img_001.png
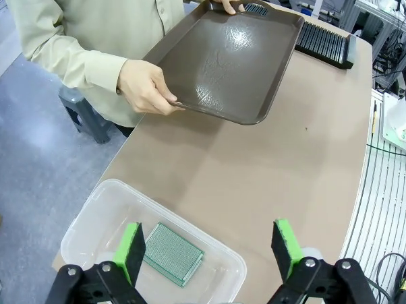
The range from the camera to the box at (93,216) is 0.468 m.
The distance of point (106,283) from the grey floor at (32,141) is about 2.088 m.
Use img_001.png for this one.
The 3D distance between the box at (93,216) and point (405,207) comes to 0.943 m.
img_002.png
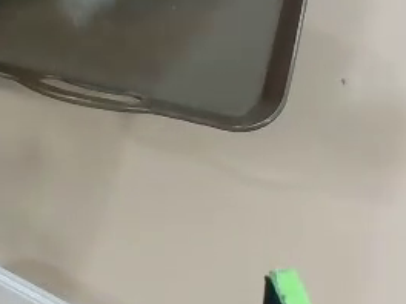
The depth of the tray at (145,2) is 0.468 m.
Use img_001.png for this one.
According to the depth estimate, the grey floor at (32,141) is 1.660 m from the camera.
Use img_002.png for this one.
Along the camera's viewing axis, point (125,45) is 0.457 m out.
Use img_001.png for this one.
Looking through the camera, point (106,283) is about 0.083 m away.
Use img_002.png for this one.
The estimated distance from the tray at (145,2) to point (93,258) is 0.266 m.
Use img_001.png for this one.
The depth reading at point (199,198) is 0.536 m.
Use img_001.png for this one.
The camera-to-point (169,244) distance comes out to 0.490 m.
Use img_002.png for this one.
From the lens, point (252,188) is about 0.601 m away.
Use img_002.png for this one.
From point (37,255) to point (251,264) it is 0.223 m.
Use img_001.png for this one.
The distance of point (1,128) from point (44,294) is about 1.588 m.
